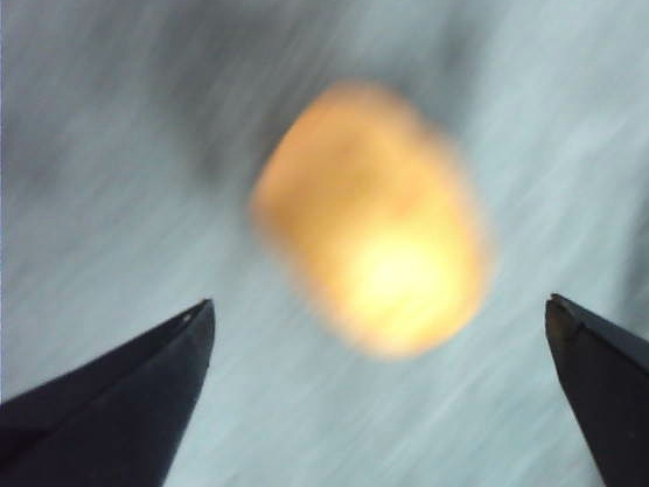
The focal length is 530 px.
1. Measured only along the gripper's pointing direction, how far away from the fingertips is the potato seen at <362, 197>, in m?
I'd say 0.027 m.
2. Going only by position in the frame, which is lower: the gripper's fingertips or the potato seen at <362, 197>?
In the frame, the gripper's fingertips appear lower than the potato seen at <362, 197>.
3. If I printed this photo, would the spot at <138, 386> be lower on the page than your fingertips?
Yes.
